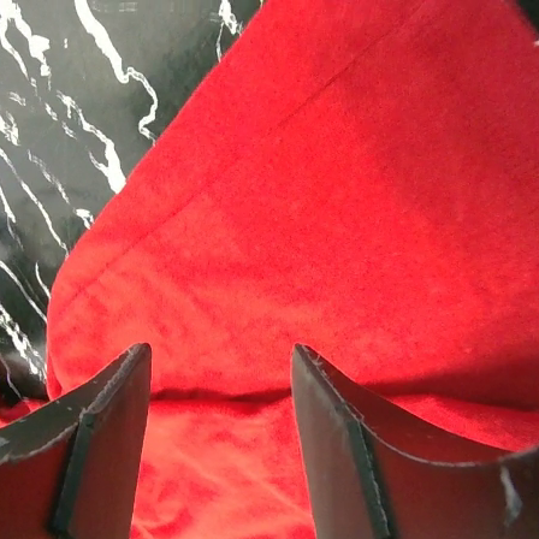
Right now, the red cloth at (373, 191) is eight centimetres from the gripper tips.
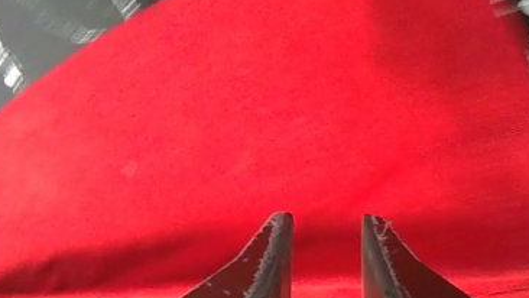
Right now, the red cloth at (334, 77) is six centimetres from the gripper tips.
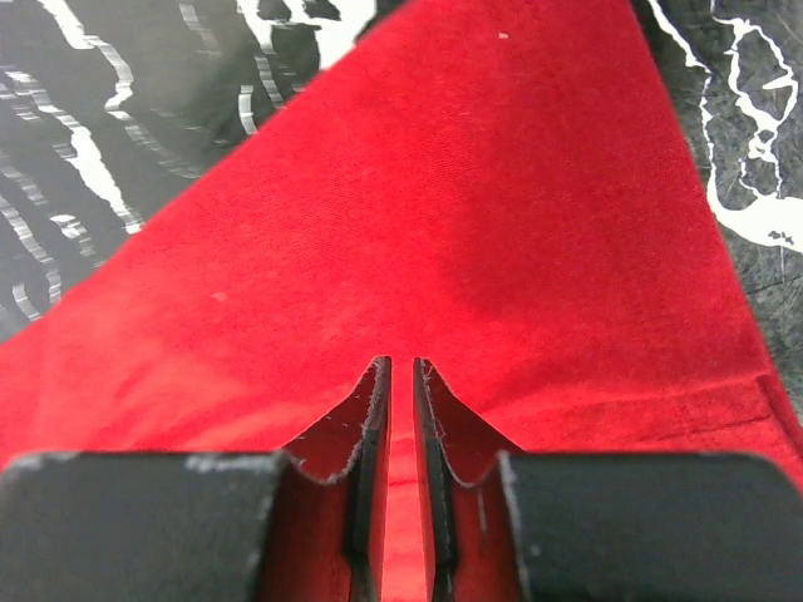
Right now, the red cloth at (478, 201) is six centimetres from the gripper tips.
